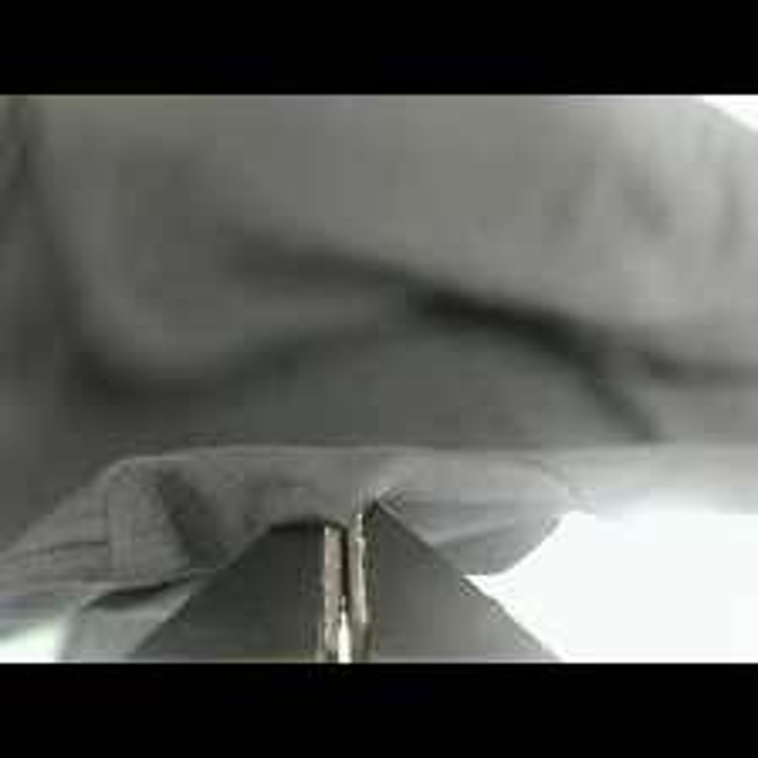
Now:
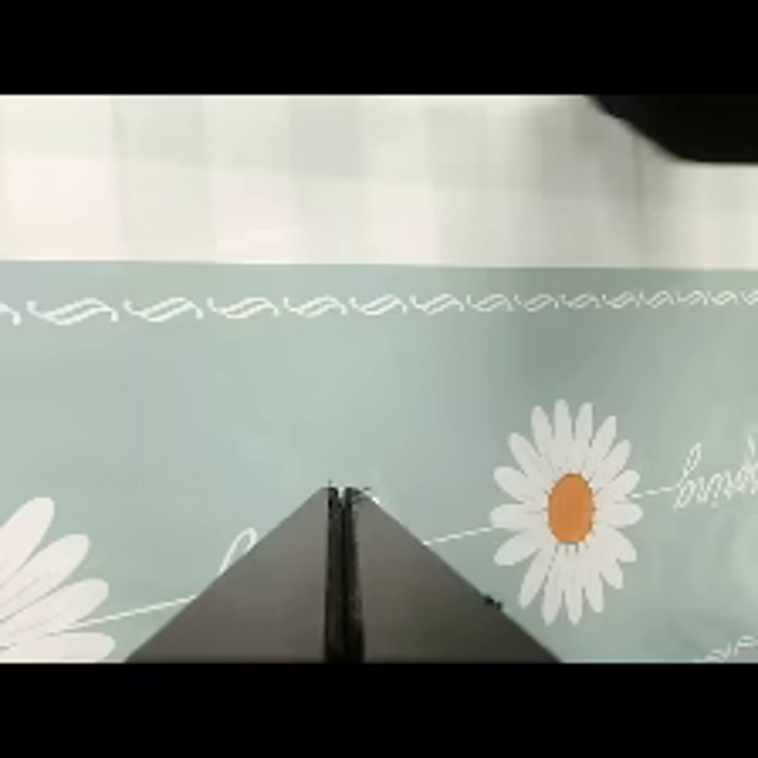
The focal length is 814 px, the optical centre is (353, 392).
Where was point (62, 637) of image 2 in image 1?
out of view
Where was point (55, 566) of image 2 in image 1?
out of view
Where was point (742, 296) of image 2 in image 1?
out of view
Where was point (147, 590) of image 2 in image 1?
out of view
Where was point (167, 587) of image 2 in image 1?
out of view
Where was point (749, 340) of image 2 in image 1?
out of view
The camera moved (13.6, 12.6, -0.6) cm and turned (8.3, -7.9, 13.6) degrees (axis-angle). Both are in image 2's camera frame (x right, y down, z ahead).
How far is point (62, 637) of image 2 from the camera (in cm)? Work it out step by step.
Same point in image 1: out of view, so can't triangulate
Depth by eye ≈ 29.0 cm
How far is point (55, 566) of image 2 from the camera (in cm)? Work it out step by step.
Same point in image 1: out of view, so can't triangulate
Depth by eye ≈ 29.1 cm
